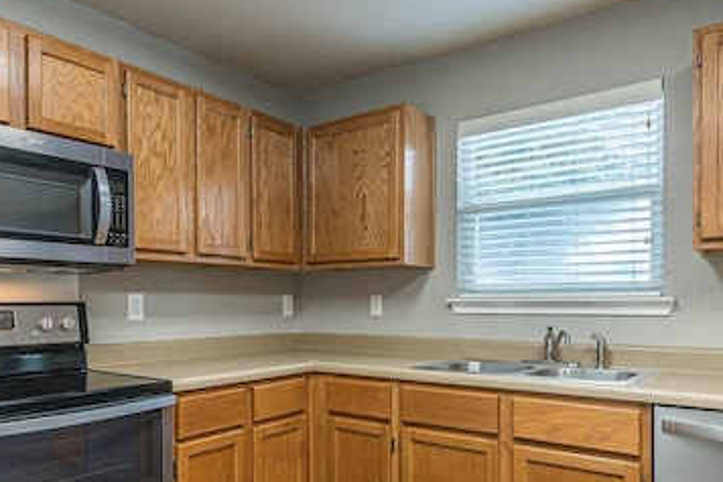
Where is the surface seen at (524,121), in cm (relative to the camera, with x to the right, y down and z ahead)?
(77, -55, 305)

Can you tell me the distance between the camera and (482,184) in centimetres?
317

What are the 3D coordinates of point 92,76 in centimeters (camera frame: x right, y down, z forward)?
(-106, -64, 240)

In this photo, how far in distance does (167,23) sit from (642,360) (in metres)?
2.58

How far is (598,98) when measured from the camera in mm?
2851

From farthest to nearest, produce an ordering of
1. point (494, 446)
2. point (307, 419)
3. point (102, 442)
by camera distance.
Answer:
point (307, 419)
point (494, 446)
point (102, 442)

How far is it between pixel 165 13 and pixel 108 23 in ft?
0.91

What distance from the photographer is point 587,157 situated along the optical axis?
9.45 ft

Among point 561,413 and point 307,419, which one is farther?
point 307,419

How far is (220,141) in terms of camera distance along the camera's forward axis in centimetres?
294

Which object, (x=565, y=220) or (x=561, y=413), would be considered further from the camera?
(x=565, y=220)

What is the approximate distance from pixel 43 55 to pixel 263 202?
124 centimetres

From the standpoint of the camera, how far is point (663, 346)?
2.60 metres

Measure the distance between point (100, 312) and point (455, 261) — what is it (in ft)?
5.78

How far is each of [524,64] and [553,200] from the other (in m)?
0.67

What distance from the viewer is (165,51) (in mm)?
3078

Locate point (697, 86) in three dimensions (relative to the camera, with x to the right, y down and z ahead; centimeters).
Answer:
(120, -54, 237)

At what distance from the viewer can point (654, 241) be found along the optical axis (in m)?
2.68

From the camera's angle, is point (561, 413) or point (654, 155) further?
point (654, 155)

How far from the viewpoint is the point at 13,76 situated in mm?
2156

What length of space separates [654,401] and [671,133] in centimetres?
121

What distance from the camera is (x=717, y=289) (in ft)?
8.26

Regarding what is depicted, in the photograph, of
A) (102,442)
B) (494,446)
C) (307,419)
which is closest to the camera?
(102,442)
